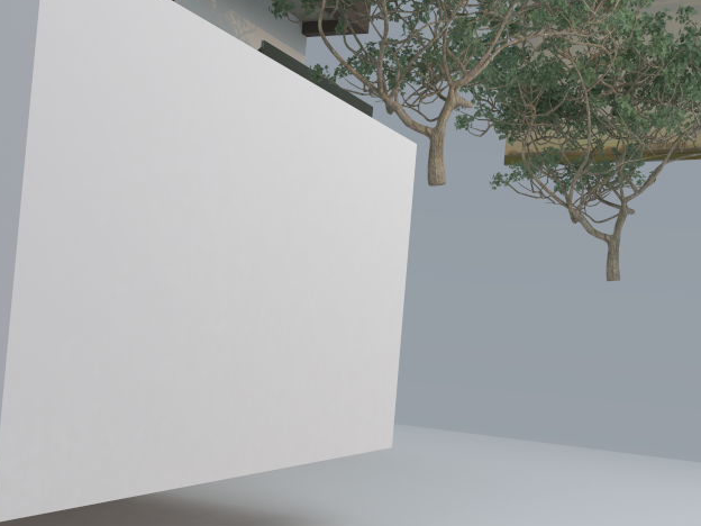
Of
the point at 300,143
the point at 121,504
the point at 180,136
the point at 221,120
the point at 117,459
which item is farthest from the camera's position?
the point at 121,504

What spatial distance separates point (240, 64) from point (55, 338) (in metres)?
1.97

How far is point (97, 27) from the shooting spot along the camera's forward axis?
168 inches

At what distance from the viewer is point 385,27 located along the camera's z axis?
908cm

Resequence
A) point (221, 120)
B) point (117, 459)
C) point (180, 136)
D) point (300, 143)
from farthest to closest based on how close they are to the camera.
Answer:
point (300, 143), point (221, 120), point (180, 136), point (117, 459)

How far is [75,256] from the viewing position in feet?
13.8

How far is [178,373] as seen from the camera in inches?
194

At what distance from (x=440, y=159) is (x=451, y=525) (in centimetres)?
359

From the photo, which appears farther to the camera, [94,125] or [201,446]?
[201,446]

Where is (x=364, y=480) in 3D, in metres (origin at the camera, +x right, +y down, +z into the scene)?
(0.14, 2.23, 10.08)

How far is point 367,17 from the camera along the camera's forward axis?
10.7 meters

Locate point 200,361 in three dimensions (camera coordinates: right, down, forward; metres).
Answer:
(-0.78, 0.51, 5.10)

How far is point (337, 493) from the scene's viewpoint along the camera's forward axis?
29.8ft

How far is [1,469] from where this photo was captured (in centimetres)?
384

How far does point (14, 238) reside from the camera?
3881 millimetres

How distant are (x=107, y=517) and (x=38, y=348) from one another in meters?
3.52

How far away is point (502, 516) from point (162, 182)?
5220mm

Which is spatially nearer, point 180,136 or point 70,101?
point 70,101

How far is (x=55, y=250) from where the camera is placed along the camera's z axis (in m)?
4.08

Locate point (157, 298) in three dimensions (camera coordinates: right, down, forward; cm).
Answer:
(-93, 17, 474)

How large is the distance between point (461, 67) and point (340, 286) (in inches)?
160

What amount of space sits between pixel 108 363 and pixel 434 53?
22.1ft
